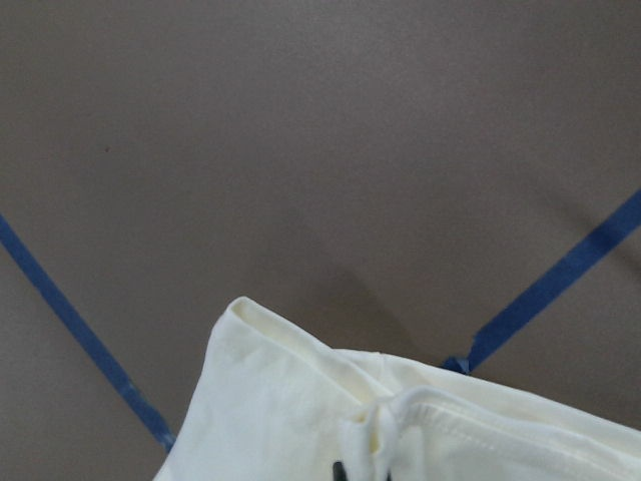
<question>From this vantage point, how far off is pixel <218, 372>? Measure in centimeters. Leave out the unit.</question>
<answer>20.1</answer>
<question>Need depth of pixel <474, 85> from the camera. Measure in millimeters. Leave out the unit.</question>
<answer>191</answer>
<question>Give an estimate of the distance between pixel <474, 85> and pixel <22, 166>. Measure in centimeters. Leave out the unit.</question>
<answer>22.9</answer>
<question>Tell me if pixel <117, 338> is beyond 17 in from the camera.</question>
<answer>No</answer>
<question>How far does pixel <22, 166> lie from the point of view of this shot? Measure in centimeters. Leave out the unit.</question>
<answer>24.4</answer>
